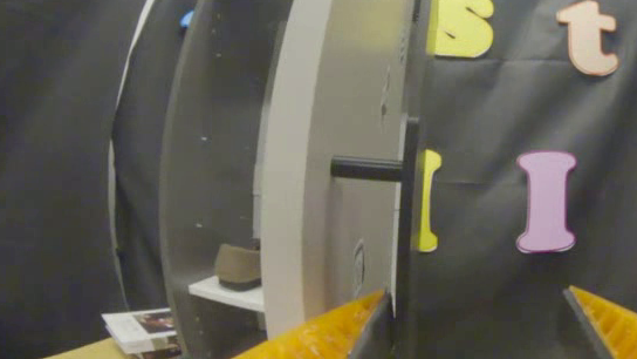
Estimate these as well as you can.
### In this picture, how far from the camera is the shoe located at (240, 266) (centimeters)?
I'd estimate 62 centimeters.

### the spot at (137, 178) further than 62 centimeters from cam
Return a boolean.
true

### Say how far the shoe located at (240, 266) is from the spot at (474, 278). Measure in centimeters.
~60 centimeters

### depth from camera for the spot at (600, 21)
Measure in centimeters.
Maybe 79 centimeters.

